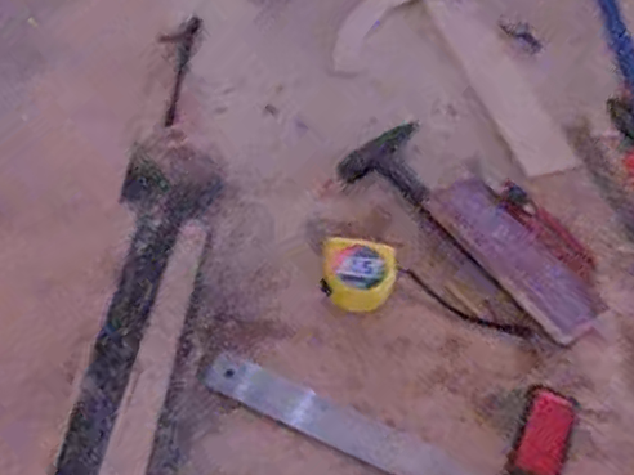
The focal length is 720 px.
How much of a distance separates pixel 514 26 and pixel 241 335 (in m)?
0.496

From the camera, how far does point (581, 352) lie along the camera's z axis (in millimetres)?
651

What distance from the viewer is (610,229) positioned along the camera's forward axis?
0.728 m

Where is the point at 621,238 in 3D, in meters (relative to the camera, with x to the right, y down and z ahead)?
(0.299, 0.001, 0.725)

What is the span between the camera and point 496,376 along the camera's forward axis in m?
0.639

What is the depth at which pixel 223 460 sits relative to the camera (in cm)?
59.6

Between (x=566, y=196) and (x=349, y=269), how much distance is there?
24.9 centimetres

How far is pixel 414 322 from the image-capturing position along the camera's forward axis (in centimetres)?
66.2

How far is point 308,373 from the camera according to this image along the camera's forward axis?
2.094ft

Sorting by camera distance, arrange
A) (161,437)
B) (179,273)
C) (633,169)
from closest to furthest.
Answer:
(161,437) < (179,273) < (633,169)

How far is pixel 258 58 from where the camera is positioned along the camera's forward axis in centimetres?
81.6

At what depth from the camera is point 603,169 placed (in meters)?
0.764

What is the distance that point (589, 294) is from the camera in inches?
26.91

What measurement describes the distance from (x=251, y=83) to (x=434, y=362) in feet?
1.193

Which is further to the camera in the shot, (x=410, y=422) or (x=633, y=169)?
(x=633, y=169)

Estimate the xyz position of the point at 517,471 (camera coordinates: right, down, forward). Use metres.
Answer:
(0.163, 0.191, 0.600)

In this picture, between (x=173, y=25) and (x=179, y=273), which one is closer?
(x=179, y=273)

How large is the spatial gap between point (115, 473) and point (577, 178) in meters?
0.528

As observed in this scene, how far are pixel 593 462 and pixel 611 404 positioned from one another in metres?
0.055

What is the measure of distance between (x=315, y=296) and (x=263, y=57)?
306 mm

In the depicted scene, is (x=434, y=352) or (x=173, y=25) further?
(x=173, y=25)

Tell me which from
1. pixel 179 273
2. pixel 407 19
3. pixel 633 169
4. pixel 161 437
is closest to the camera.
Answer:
pixel 161 437

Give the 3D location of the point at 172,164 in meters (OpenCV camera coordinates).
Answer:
(-0.147, -0.075, 0.728)
